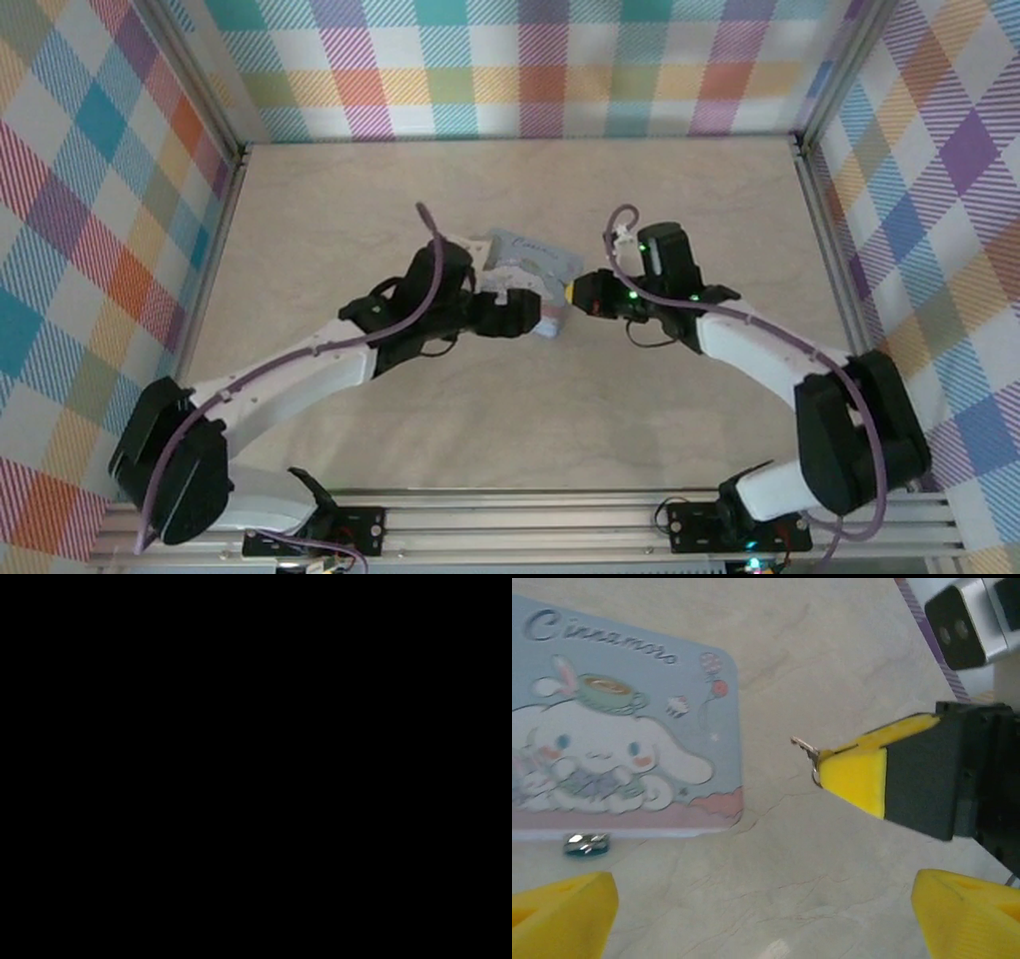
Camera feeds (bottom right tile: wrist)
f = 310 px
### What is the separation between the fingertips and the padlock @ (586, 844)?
Roughly 14.4 centimeters.

